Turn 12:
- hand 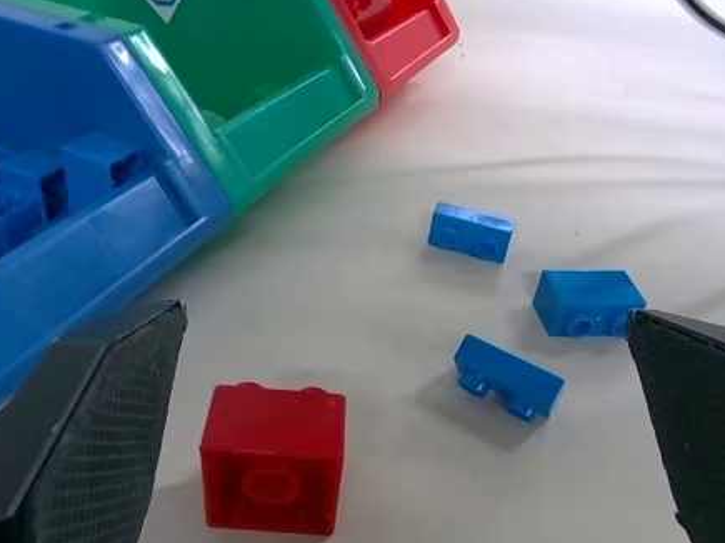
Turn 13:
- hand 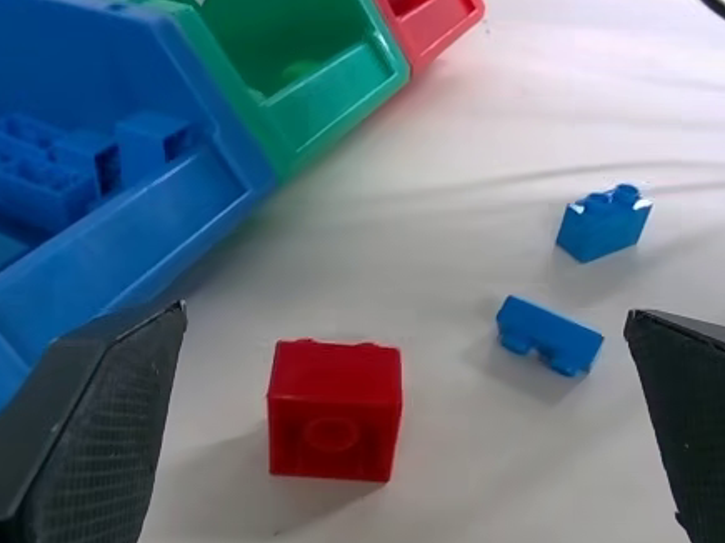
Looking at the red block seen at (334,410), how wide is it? 31 mm.
